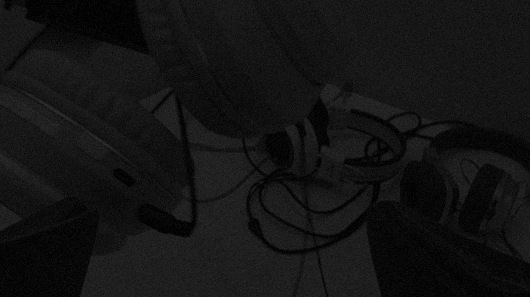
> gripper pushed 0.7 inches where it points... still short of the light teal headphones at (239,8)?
Yep.
